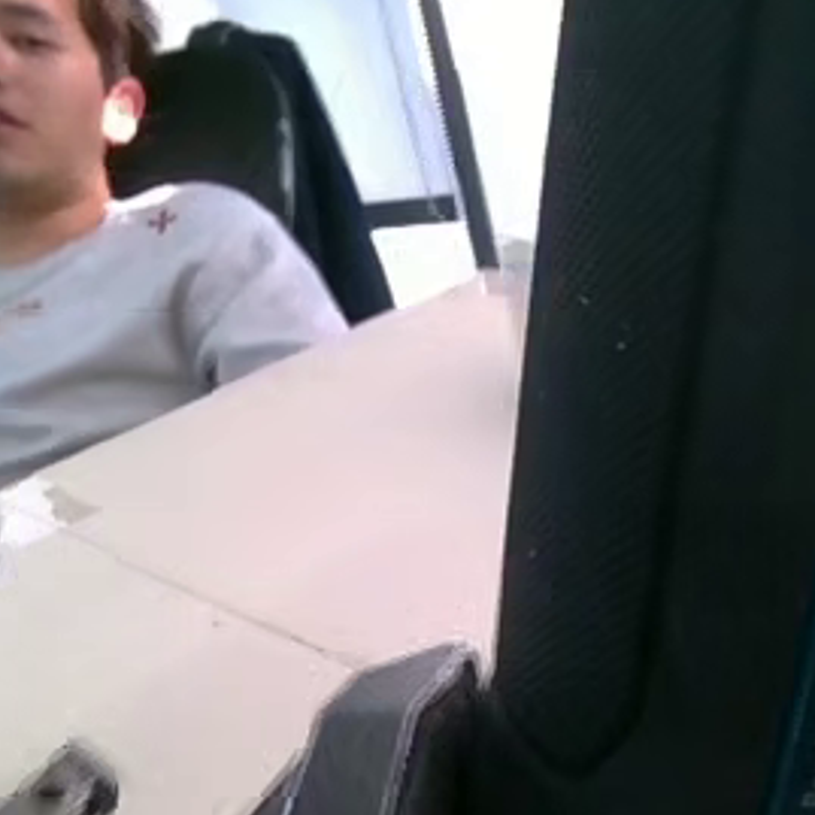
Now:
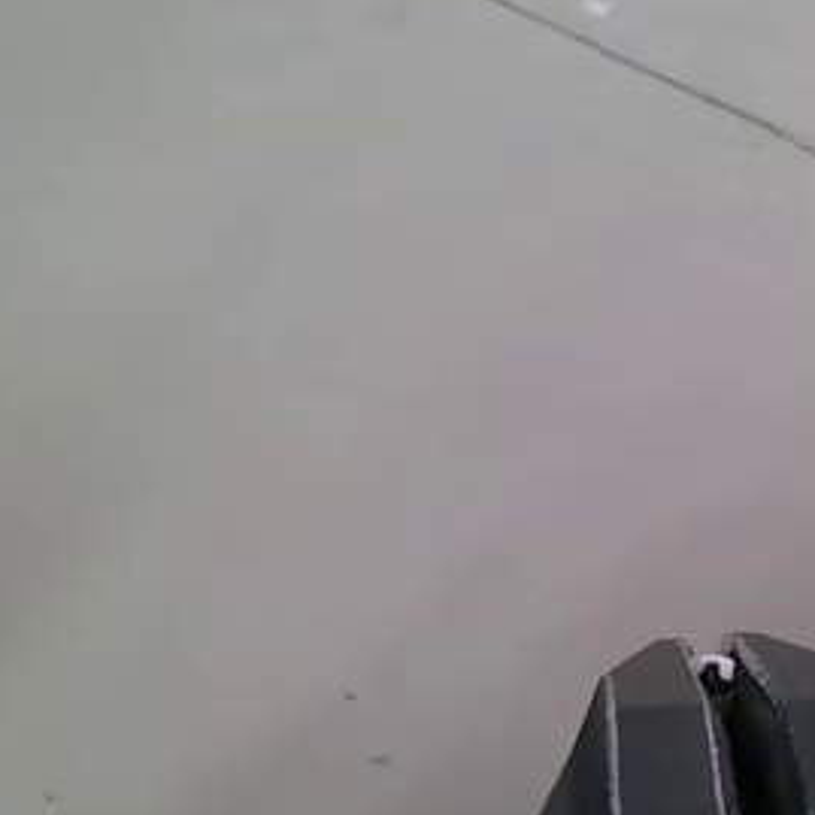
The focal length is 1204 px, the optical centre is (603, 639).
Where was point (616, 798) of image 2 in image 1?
on the gripper
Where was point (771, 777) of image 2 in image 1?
on the gripper
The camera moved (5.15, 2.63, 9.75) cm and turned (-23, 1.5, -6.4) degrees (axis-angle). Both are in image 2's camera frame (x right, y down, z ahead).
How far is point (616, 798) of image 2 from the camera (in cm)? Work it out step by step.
Same point in image 1: it moves with the camera, so can't triangulate
Depth ≈ 6.9 cm
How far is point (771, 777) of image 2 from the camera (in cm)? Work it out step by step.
Same point in image 1: it moves with the camera, so can't triangulate
Depth ≈ 7.2 cm
